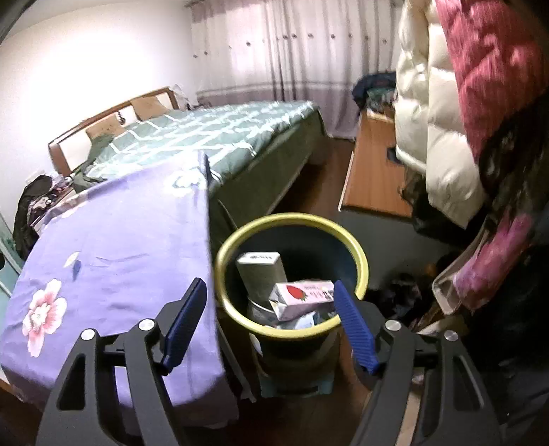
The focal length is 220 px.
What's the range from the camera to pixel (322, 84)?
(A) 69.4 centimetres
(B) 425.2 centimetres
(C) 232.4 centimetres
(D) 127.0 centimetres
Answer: (C)
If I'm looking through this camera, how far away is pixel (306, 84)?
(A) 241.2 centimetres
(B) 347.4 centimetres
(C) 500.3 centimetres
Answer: (A)
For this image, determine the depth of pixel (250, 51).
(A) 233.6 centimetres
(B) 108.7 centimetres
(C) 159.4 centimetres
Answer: (A)
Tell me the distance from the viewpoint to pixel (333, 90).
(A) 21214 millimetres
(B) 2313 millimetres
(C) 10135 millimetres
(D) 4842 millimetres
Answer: (B)
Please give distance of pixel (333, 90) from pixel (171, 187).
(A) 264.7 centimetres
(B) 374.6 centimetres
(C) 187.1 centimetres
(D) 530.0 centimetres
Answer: (A)
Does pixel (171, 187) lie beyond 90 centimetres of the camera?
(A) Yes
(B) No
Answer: (B)
